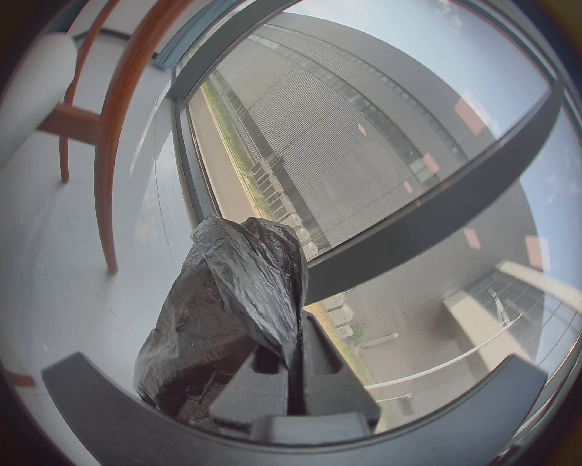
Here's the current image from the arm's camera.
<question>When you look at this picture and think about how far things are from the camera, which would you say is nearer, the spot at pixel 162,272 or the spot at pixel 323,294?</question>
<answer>spot at pixel 323,294</answer>
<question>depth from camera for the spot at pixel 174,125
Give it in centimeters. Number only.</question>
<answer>68.8</answer>
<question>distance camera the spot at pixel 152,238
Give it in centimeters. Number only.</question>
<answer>38.9</answer>
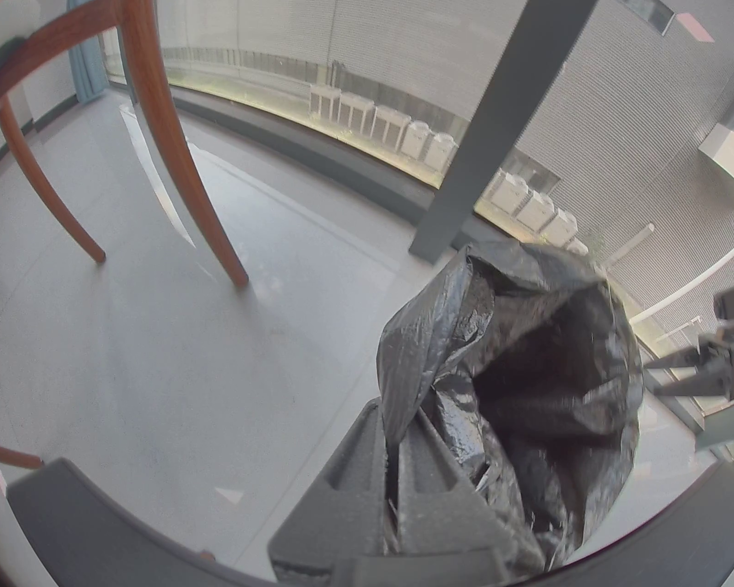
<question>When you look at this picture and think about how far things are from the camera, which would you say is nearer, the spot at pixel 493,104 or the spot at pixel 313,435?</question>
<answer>spot at pixel 493,104</answer>
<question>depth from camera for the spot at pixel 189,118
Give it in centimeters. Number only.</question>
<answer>59.9</answer>
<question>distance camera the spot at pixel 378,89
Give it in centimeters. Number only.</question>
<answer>39.5</answer>
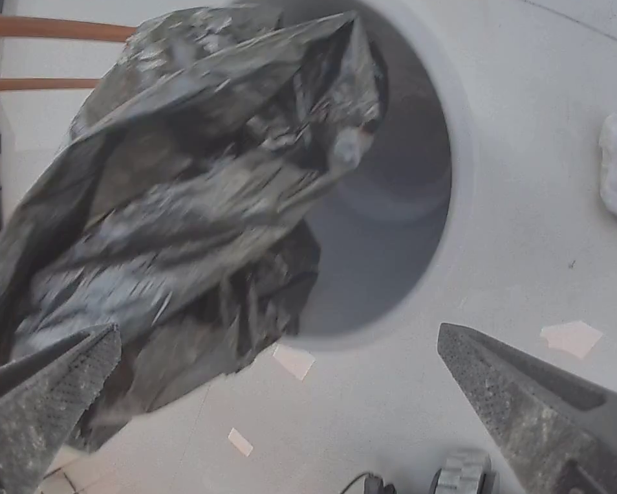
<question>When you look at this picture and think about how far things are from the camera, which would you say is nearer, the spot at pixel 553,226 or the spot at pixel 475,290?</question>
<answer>spot at pixel 553,226</answer>
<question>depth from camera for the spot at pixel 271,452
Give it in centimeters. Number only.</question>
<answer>68.5</answer>
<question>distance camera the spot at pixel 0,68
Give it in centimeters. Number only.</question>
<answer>133.6</answer>
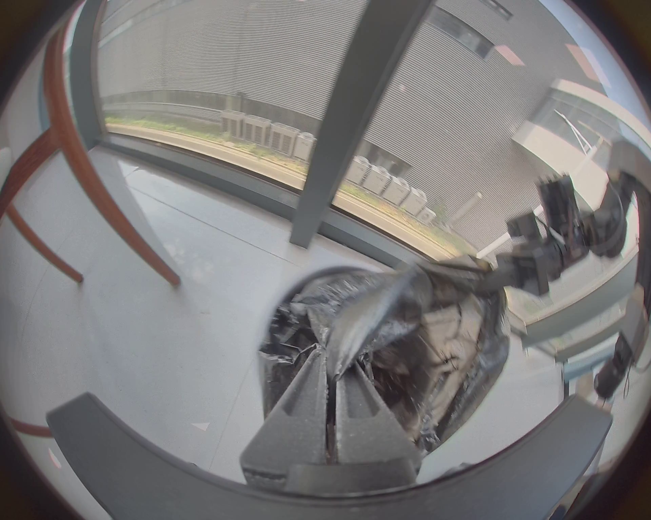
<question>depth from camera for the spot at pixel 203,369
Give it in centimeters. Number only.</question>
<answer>27.5</answer>
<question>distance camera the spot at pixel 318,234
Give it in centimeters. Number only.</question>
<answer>54.6</answer>
